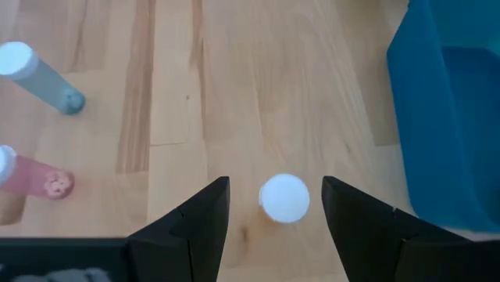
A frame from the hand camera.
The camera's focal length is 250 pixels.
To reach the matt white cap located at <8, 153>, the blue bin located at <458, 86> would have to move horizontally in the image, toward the left.
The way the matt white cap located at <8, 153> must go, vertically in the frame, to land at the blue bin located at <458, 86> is up.
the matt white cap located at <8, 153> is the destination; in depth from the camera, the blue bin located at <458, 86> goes closer
